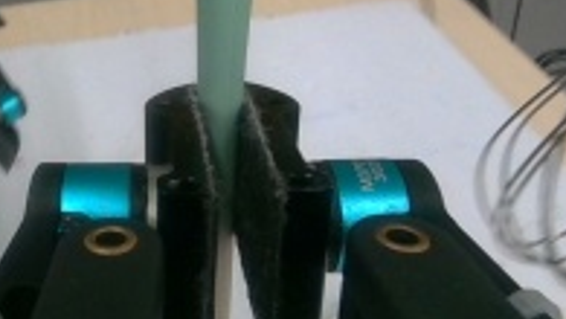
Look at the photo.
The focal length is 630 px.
camera-to-pixel (59, 91) distance (cm):
45.8
pixel (62, 53) camera range (cm):
49.0
pixel (462, 88) depth estimate (cm):
51.7
estimated depth of pixel (378, 149) (cm):
45.7
spatial distance pixel (506, 114) to pixel (314, 65) (cm):
14.2
nearer item, pixel (506, 114) vs pixel (413, 271):
pixel (413, 271)
camera depth of pixel (314, 65) (cm):
51.7
